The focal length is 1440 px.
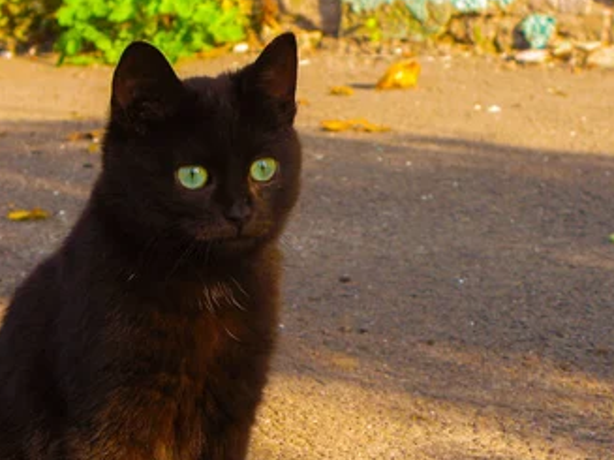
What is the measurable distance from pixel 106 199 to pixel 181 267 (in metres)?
0.20

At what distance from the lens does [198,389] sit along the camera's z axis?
2.79 metres

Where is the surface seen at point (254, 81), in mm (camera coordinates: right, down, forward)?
(-105, -296, 2896)

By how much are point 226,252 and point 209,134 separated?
24cm

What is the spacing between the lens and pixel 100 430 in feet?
8.97

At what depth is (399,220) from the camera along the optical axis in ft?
19.8

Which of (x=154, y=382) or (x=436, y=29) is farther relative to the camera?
(x=436, y=29)

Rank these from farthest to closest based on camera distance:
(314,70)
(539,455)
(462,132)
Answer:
1. (314,70)
2. (462,132)
3. (539,455)

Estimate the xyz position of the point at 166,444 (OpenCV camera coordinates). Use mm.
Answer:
(-275, 417, 2794)

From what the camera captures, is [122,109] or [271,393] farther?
[271,393]

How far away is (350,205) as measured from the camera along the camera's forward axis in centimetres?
624

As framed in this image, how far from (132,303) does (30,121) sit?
5.18 m

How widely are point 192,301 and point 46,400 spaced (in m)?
0.36

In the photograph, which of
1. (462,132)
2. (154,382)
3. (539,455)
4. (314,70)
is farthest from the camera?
(314,70)

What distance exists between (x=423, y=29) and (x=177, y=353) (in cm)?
697

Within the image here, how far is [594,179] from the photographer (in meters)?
6.65

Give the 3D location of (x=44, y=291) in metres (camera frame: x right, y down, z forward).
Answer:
(-0.54, 0.13, 2.97)

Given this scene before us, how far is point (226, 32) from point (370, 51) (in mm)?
983

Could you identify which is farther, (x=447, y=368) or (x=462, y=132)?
(x=462, y=132)

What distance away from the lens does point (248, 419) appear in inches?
114

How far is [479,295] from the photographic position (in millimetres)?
5092

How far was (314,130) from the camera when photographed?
757cm

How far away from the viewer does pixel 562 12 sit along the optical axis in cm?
928
